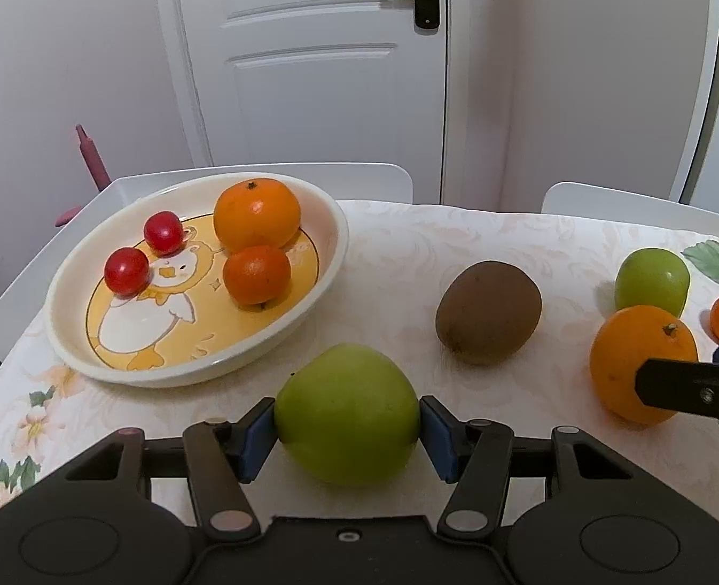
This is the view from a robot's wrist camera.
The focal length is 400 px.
Where along the depth axis is the point at (44, 210), counting from the camera, in inches? Round it.
25 inches.
From this vantage point, how far off is the point at (205, 259), in inches? Round it.
10 inches.
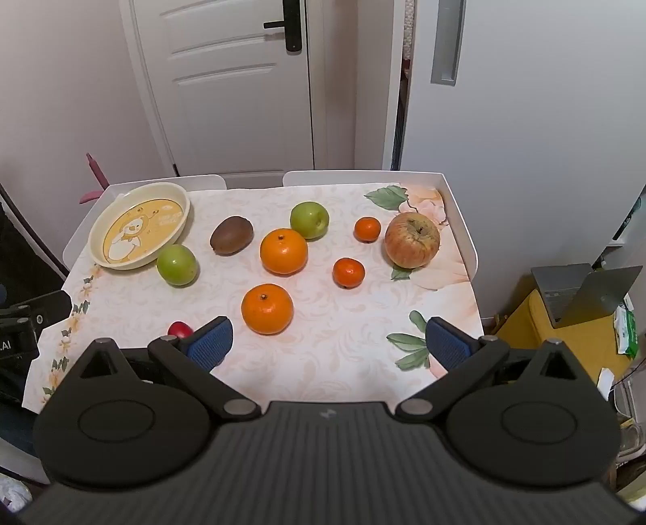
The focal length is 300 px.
Where along the depth axis is the point at (254, 312), counting from the camera, in inches? Round it.
12 inches.
From this vantage point, how far off is the point at (274, 70), in inches? Round it.
43 inches.
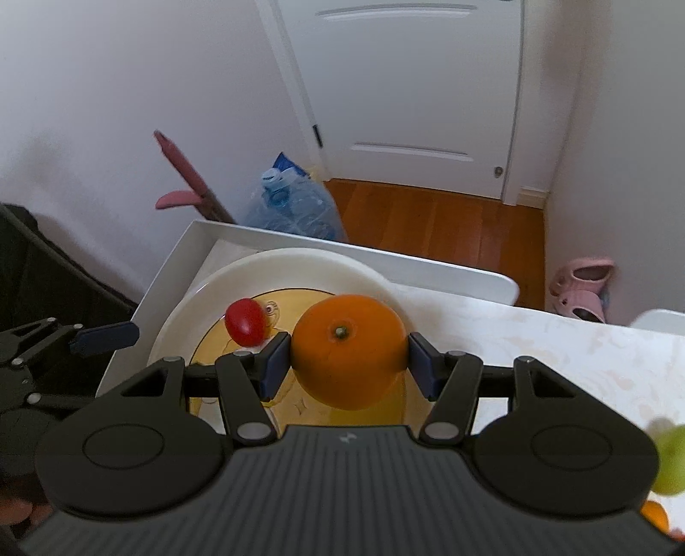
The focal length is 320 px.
Where along the depth axis is the point at (469, 208), counting from the camera, in inches? Round it.
47 inches.
From this vantage point, how far off is the point at (472, 106), in inches? Round it.
35 inches.
